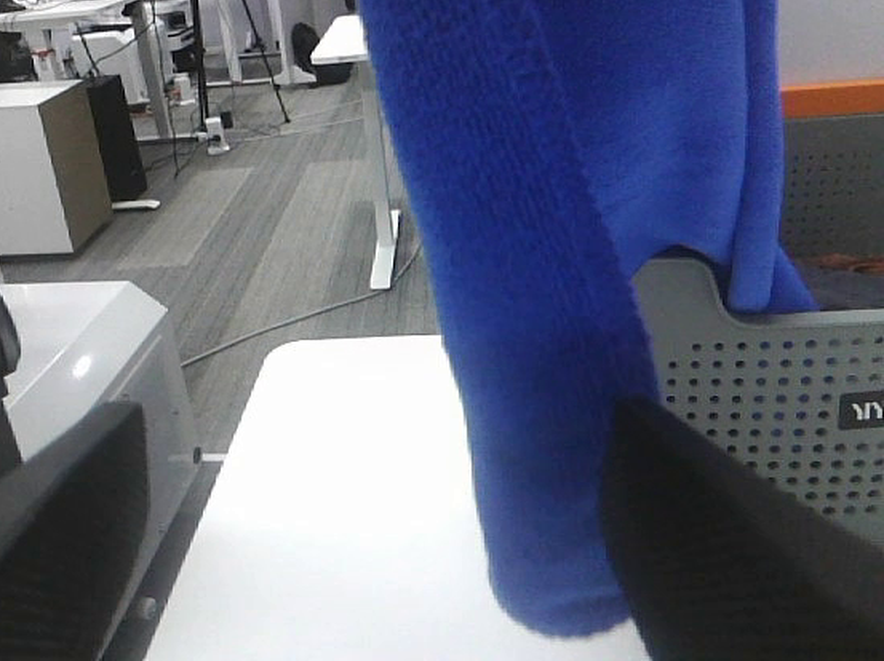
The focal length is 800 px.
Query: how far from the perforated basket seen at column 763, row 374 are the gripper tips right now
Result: About 295 mm from the perforated basket seen at column 763, row 374.
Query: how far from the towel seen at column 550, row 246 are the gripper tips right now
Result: About 41 mm from the towel seen at column 550, row 246.
